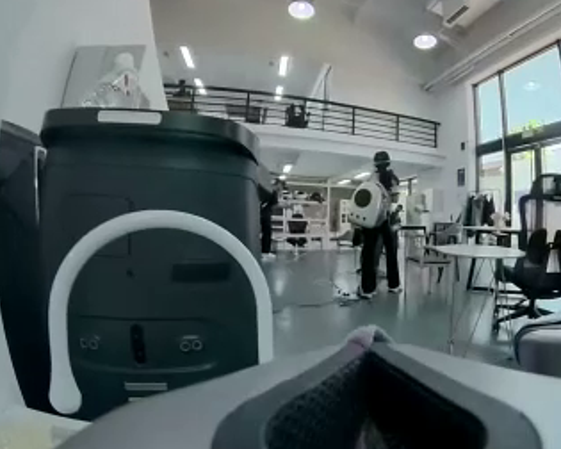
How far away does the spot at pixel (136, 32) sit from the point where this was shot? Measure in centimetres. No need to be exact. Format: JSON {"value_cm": 231}
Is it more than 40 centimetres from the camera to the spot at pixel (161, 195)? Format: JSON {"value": true}
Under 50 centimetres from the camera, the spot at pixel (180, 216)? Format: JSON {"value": true}
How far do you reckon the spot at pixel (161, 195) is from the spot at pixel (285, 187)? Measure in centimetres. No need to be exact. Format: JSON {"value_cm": 569}
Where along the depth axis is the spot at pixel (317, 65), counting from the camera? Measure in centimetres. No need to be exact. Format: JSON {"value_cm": 530}
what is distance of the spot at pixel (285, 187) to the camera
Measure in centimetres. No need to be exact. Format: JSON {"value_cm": 620}
